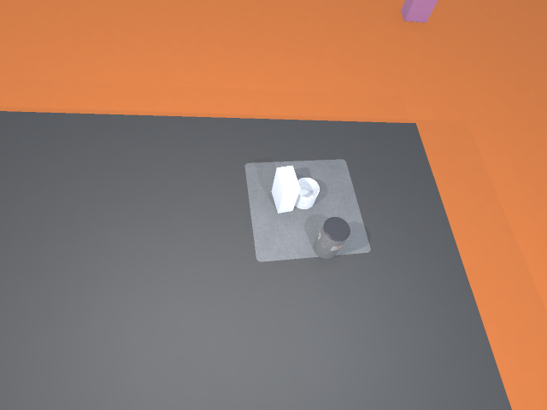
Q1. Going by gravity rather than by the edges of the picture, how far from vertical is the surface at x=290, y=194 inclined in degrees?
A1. 1°.

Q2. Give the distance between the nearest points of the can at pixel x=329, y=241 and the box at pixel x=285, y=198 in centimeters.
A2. 10.4 centimetres.

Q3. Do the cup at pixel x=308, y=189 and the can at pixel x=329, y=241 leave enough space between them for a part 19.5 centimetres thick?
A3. No.

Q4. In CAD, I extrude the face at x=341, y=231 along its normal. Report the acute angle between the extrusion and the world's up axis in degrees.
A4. 0°.

